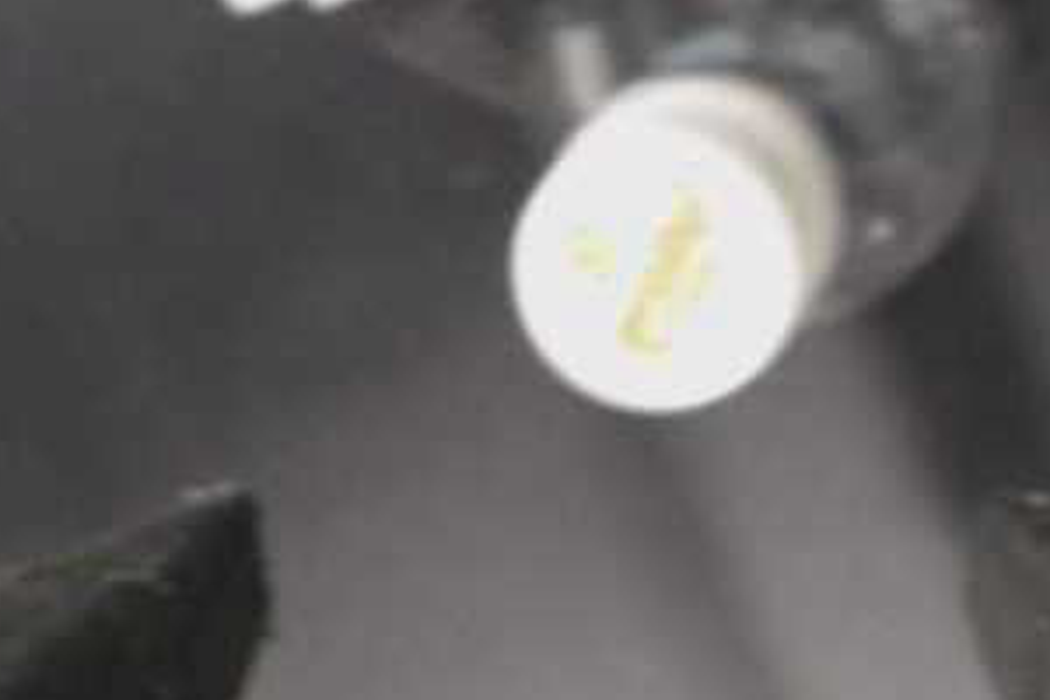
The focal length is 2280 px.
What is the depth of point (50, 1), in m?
0.453
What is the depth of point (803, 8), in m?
0.295
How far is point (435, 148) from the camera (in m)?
0.445
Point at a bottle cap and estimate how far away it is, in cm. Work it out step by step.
Pixel: (680, 222)
Edge pixels: (576, 388), (781, 95)
Size in the image = √((781 - 576)² + (388 - 95)²) = 358 px
Physical size ≈ 4.0 cm
Distance = focal length · physical size / size in the image = 2280 · 4.0 / 358 = 25.5 cm
